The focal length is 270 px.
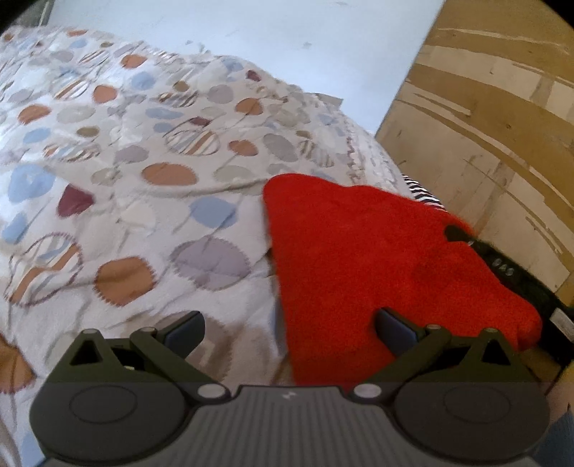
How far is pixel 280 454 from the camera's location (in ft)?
0.127

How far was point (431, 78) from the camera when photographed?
1010 millimetres

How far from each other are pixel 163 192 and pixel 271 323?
0.545 feet

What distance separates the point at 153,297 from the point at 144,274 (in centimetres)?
2.0

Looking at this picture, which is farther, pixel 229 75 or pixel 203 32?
pixel 203 32

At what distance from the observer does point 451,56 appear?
2.829ft

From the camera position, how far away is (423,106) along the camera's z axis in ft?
3.499

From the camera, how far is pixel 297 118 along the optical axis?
1.790ft

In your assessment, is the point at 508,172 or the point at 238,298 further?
the point at 508,172

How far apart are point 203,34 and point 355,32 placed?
0.788 m

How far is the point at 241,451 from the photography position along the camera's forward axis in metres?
0.039

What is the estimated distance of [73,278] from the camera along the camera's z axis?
141 mm

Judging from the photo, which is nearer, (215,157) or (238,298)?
(238,298)

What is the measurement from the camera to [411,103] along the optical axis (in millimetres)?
1153

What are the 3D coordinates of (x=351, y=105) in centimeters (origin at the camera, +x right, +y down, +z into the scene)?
(34.1, -80.9, 131.9)

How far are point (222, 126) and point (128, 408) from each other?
0.428 m

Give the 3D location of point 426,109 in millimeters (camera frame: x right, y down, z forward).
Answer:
(661, -684, 1047)

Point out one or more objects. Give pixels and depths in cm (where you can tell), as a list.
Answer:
- wooden wardrobe (494, 119): 67.6 cm
- white wall (269, 32): 101.1 cm
- patterned bedspread (125, 172): 24.0 cm
- red fleece garment (377, 259)
